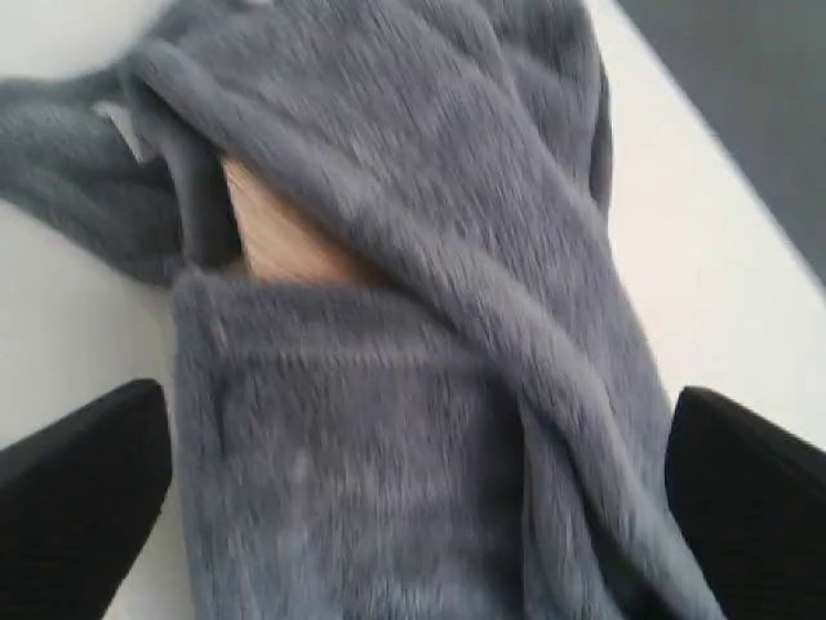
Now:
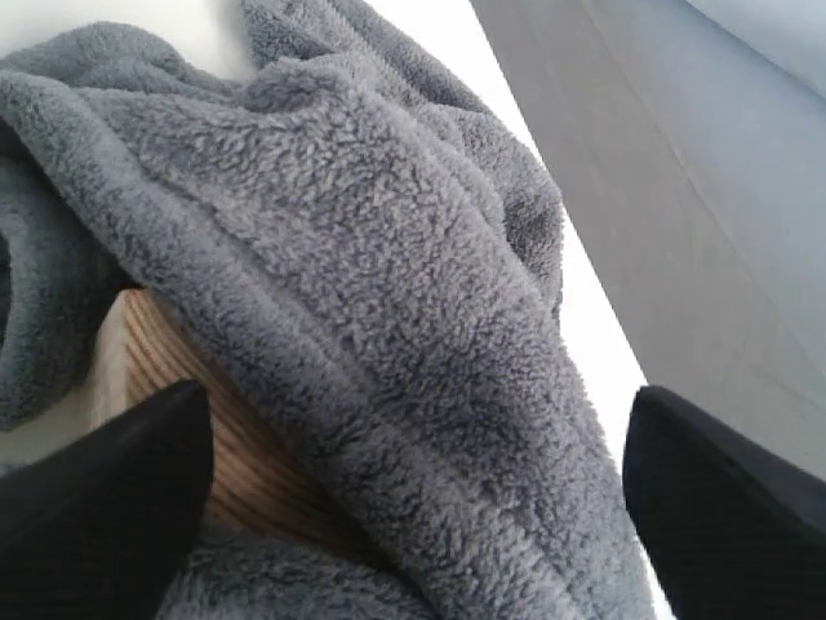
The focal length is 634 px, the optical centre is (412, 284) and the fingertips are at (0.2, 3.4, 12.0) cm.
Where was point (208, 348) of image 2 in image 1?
[275, 182]
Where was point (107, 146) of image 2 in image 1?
[196, 73]
